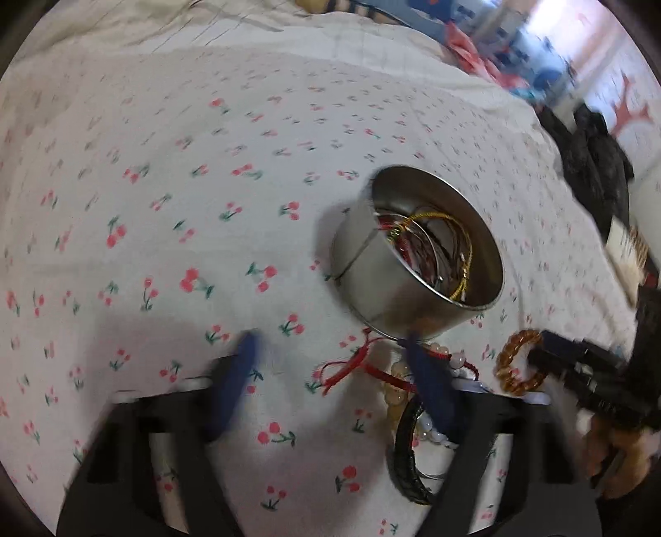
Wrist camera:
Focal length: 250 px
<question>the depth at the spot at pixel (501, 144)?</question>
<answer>362 millimeters</answer>
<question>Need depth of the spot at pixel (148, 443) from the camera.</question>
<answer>52 millimeters</answer>
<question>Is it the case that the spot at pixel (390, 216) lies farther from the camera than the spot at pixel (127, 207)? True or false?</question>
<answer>true</answer>
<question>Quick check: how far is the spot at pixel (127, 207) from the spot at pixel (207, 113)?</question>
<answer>107 millimeters</answer>
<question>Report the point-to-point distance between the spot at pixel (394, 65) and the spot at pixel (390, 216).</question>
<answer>492 millimeters</answer>
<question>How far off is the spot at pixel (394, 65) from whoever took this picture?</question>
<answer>416 millimeters</answer>
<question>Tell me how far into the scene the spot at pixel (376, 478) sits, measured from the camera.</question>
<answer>93 millimeters</answer>
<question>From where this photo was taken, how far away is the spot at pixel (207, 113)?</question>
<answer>165 millimeters</answer>
